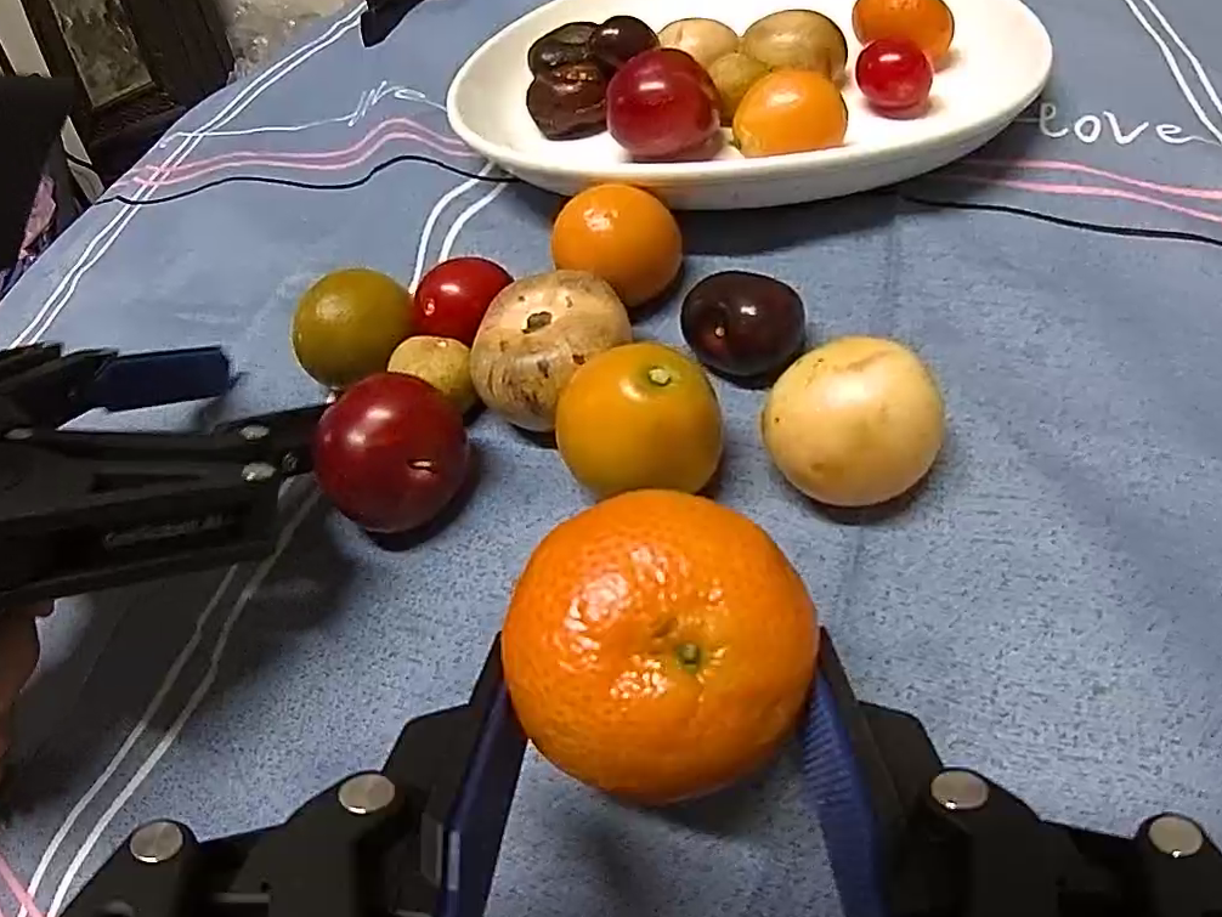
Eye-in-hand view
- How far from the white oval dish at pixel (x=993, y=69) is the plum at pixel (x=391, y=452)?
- 27.1 cm.
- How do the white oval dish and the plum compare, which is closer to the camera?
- The plum.
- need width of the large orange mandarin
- 4.3 cm.
